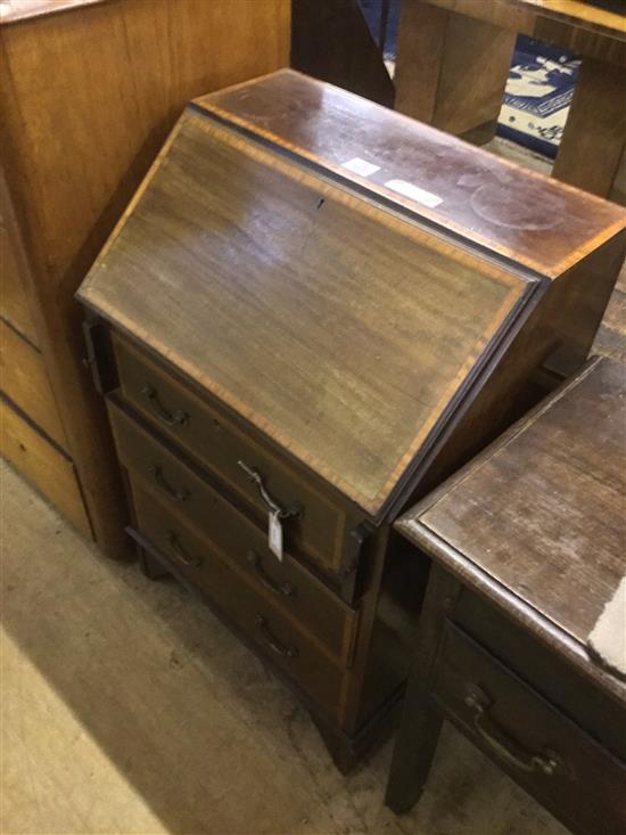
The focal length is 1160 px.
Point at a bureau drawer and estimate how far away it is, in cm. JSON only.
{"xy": [235, 538], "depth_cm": 169.7}
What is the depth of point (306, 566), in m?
1.557
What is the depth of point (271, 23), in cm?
168.8
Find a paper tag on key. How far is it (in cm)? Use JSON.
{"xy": [274, 534], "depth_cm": 153.6}
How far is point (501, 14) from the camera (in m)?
2.374
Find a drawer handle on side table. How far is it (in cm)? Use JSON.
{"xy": [505, 742], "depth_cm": 140.9}
